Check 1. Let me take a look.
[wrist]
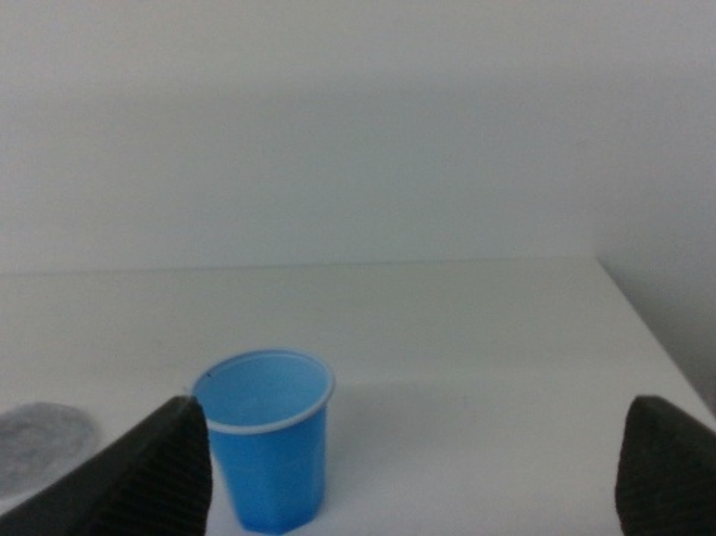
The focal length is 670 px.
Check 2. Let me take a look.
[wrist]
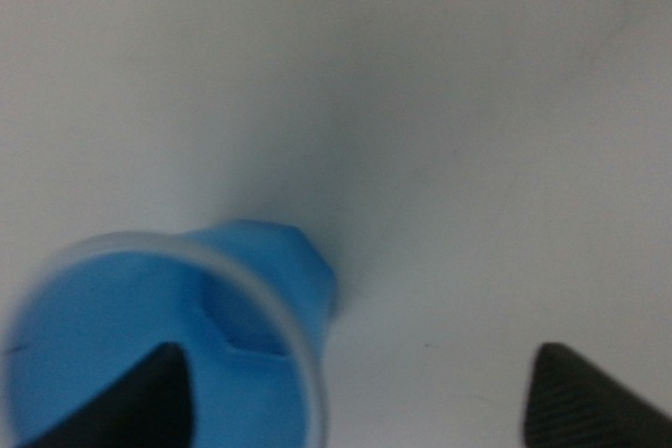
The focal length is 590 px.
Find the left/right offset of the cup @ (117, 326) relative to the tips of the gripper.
left 6.1 cm
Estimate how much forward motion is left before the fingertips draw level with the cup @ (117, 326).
3.9 cm
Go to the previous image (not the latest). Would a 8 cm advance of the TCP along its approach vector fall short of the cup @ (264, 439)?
yes
